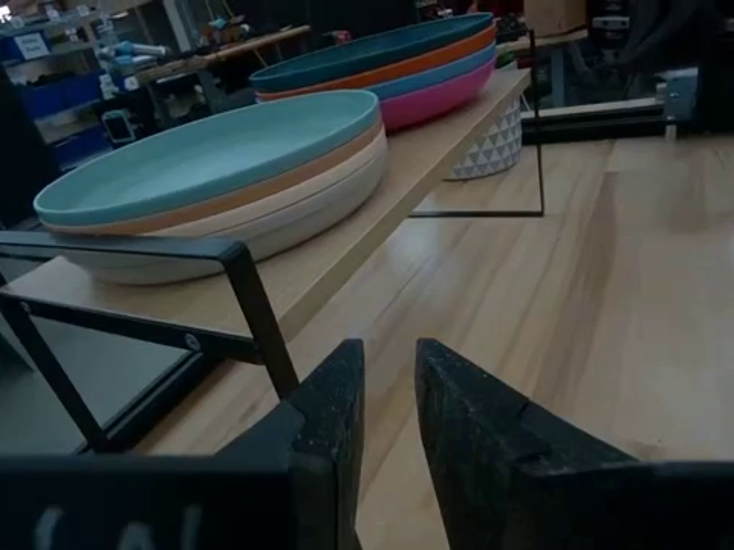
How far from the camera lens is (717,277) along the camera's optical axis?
1.205 feet

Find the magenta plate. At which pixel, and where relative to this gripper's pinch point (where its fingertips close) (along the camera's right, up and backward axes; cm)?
[448, 104], offset (4.9, 13.7, -23.2)

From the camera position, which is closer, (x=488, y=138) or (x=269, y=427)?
(x=269, y=427)

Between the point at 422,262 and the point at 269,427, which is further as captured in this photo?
the point at 422,262

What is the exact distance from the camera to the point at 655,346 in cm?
32.1

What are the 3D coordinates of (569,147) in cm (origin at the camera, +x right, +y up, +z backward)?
(27.3, 17.2, -67.7)

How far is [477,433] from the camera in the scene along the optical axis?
7.1 cm

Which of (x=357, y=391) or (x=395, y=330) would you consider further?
(x=395, y=330)

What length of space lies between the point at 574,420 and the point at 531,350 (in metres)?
0.067

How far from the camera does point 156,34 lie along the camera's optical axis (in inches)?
152.69

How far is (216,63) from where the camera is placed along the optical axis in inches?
134.69

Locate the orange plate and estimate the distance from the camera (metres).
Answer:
(393, 69), 0.316 metres

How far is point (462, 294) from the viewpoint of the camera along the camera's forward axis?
1.388ft

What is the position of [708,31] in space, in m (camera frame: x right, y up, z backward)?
(0.301, 0.215, -0.443)

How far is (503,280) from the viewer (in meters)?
0.426

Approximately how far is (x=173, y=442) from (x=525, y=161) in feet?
1.794

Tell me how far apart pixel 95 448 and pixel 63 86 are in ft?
12.977

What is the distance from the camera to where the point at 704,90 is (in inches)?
23.39

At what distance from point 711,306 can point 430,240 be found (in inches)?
10.04
